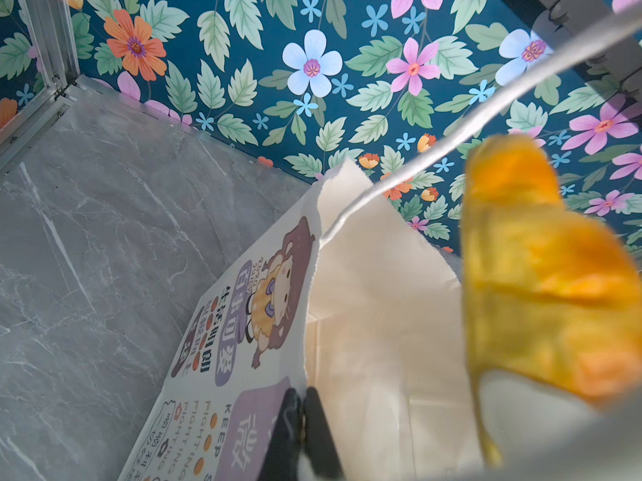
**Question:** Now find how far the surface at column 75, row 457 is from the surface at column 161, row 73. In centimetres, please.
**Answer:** 48.2 cm

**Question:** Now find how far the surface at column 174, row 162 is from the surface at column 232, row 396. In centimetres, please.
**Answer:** 40.8 cm

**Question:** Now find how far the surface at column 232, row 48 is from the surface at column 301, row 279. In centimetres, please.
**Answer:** 41.7 cm

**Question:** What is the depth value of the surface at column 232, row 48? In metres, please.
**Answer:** 0.403 m

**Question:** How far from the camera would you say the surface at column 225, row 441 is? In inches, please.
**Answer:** 4.5 in

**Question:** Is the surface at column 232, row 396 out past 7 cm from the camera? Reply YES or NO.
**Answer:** YES

